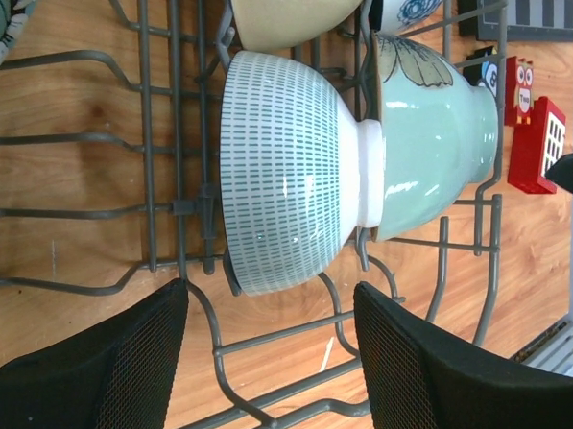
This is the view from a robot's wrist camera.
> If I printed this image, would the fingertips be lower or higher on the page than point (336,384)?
Higher.
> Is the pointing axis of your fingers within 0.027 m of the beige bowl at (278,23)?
No.
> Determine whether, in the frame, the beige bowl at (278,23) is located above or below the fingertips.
Above.
